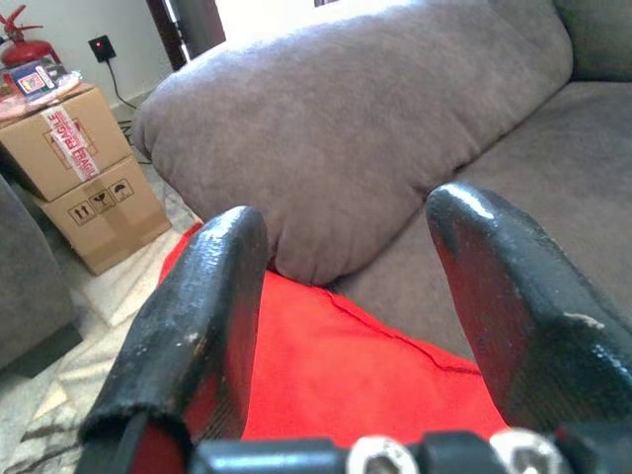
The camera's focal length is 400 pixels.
[request] Does pixel (298, 304) lie farther from the camera than the red cloth at (346, 366)?
[reply] yes
[request] What depth does the camera see pixel (434, 216) at, in meters? Roughly is fine.
[reply] approximately 0.10 m
[request] Is the distance from the camera to pixel (514, 397) smaller than the distance from the camera to pixel (469, 147)?
[reply] yes
